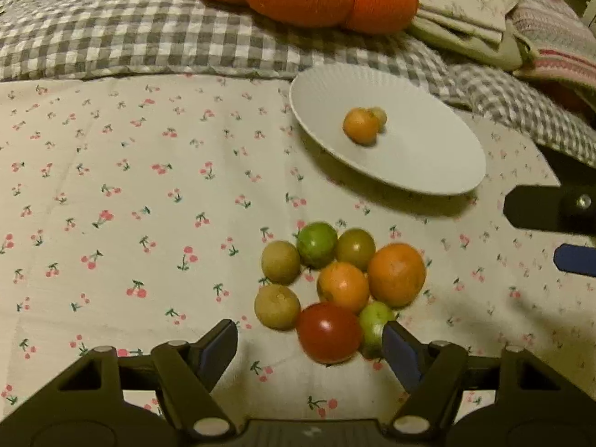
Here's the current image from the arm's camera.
open gripper how much for the red tomato seen at (329, 332) (inches)? Return JSON.
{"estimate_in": 1.4}

When you look at this photo, can you tell me which of the two, the white plate seen at (428, 151) or the red tomato seen at (329, 332), is positioned farther away from the camera that took it? Return JSON.
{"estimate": "white plate"}

